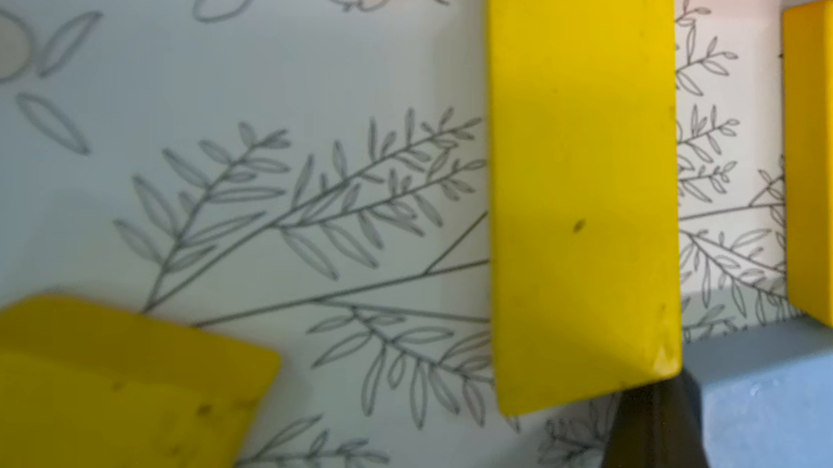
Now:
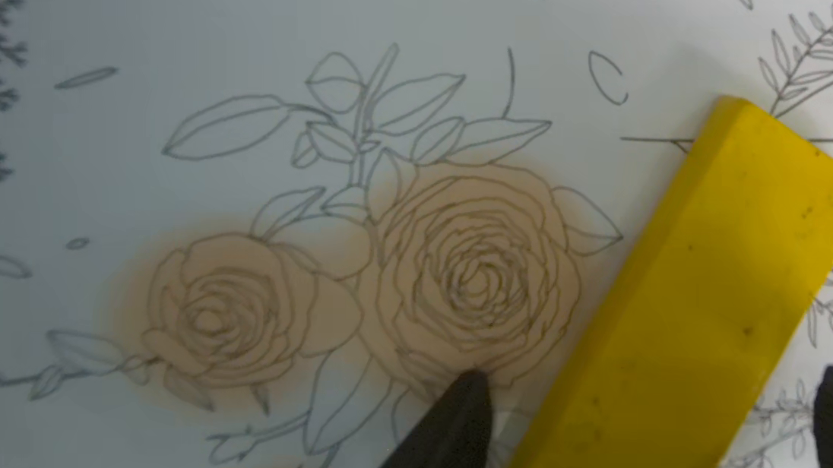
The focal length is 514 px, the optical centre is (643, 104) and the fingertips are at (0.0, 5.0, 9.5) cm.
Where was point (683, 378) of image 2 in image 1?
out of view
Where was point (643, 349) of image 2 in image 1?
out of view
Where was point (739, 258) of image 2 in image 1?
out of view
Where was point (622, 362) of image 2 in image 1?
out of view
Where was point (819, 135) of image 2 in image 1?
[243, 307]
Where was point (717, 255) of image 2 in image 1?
out of view
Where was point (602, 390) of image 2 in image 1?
out of view
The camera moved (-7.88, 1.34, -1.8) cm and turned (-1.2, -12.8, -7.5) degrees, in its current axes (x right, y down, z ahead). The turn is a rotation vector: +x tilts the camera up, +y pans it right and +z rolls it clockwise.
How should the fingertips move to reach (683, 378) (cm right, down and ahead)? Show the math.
Same point in image 1: out of view, so can't triangulate
Depth ≈ 8.9 cm
Right of the camera ≈ 0.7 cm
Down from the camera ≈ 4.4 cm
Offset = (right, down, depth) − fingertips = (0.7, 4.4, 8.9) − (0.0, 5.0, 9.5) = (0.7, -0.6, -0.6) cm
Between the fingers? yes
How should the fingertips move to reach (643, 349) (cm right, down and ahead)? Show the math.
Same point in image 1: out of view, so can't triangulate
Depth ≈ 8.7 cm
Right of the camera ≈ 0.0 cm
Down from the camera ≈ 3.9 cm
Offset = (right, down, depth) − fingertips = (0.0, 3.9, 8.7) − (0.0, 5.0, 9.5) = (0.0, -1.1, -0.8) cm
Between the fingers? maybe
